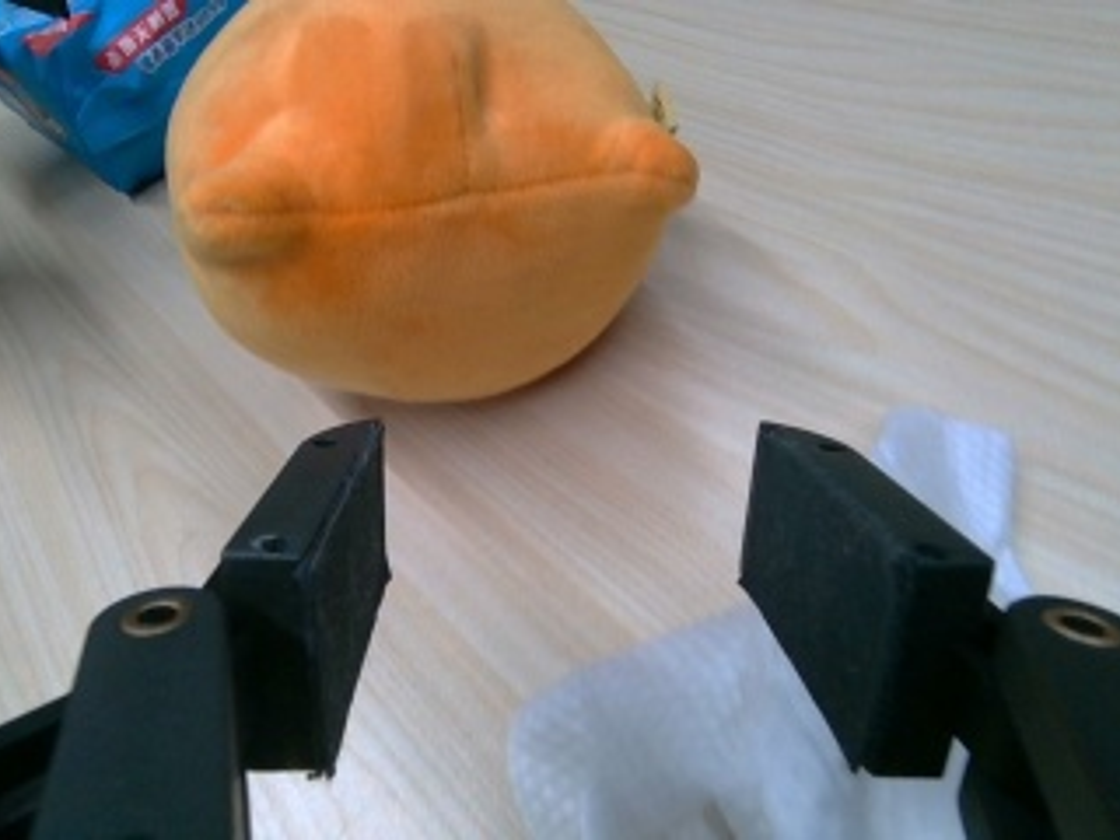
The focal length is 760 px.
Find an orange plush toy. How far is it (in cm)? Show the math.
Pixel: (435, 176)
Edges: (173, 201), (684, 201)
Apparent span = 684 - 173 = 511 px
Physical span ≈ 11.1 cm
Depth = focal length × physical span / apparent span = 760 × 11.1 / 511 = 16.5 cm
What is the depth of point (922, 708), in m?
0.071
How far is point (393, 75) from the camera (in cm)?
15.1
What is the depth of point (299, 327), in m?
0.172
